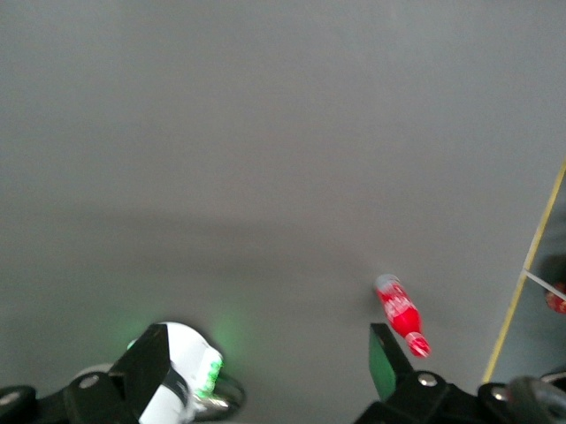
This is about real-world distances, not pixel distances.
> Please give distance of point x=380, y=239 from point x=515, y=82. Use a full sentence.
distance from point x=380, y=239 to point x=515, y=82 is roughly 34.5 centimeters
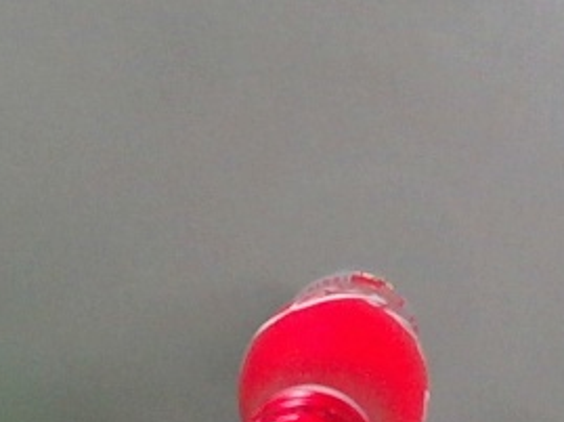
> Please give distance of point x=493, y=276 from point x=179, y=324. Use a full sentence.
distance from point x=493, y=276 to point x=179, y=324 is roughly 17.8 centimeters
